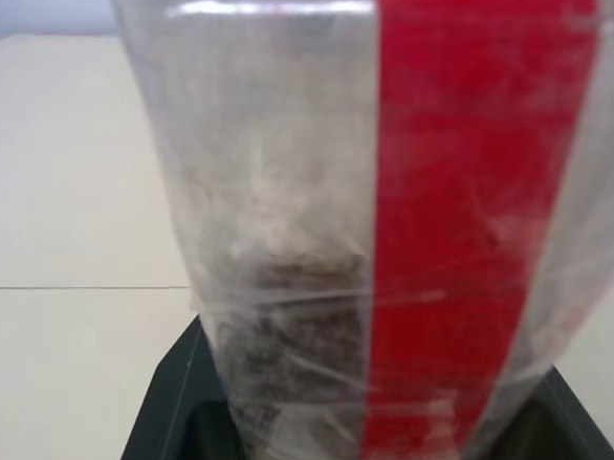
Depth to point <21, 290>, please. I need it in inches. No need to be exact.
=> Estimated at 7 inches.
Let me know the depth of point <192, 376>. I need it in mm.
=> Maybe 65 millimetres.
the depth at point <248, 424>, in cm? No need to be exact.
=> 6 centimetres from the camera.
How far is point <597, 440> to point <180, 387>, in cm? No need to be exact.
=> My estimate is 6 centimetres.
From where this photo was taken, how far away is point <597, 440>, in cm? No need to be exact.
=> 6 centimetres.
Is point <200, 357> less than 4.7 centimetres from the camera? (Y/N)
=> N
